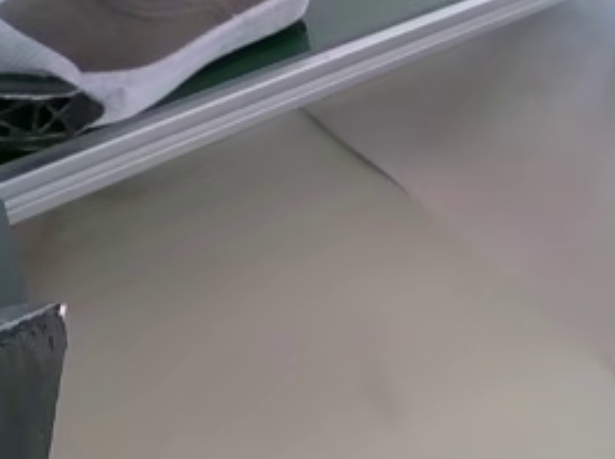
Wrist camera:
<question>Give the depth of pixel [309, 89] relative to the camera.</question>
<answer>38.8 cm</answer>
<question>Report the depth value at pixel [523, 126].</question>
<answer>49.1 cm</answer>
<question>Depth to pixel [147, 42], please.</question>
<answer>33.7 cm</answer>
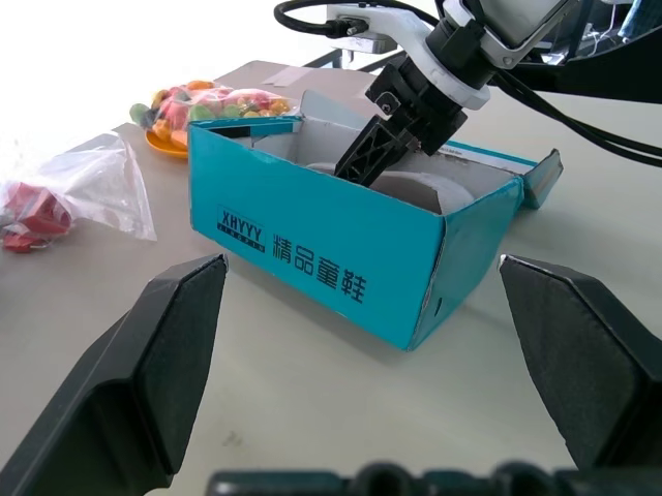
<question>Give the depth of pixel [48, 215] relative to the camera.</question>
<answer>37.2 cm</answer>
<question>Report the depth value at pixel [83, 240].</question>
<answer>41.5 cm</answer>
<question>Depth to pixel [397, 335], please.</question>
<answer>24.2 cm</answer>
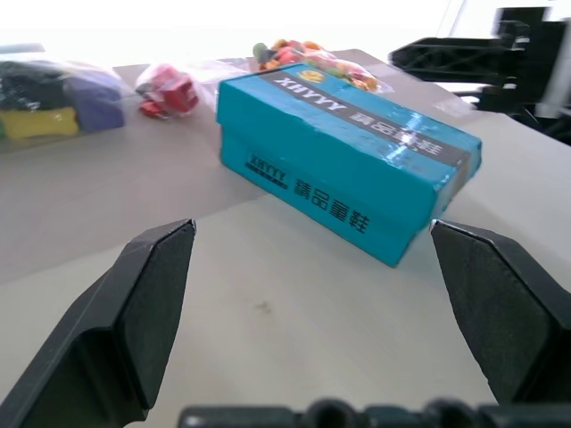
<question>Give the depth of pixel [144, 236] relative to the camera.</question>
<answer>8.1 cm</answer>
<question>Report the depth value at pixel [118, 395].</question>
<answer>6.5 cm</answer>
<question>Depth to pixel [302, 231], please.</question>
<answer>33.4 cm</answer>
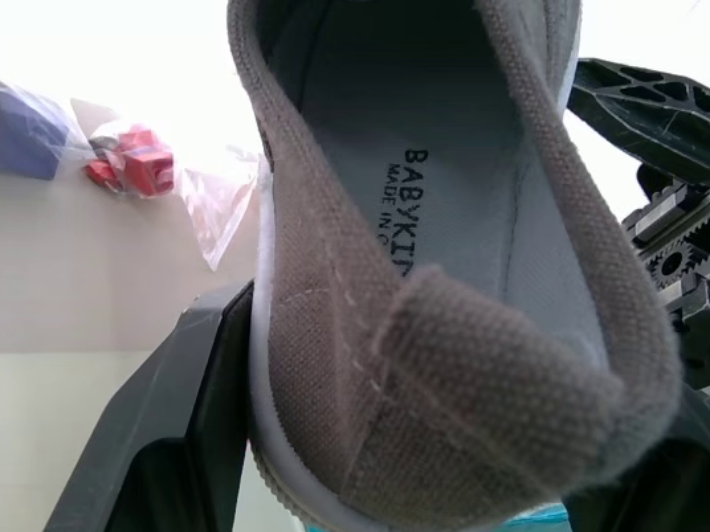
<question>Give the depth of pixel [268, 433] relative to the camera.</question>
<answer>7.4 cm</answer>
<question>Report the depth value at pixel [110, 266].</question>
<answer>38.1 cm</answer>
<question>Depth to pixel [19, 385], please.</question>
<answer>26.4 cm</answer>
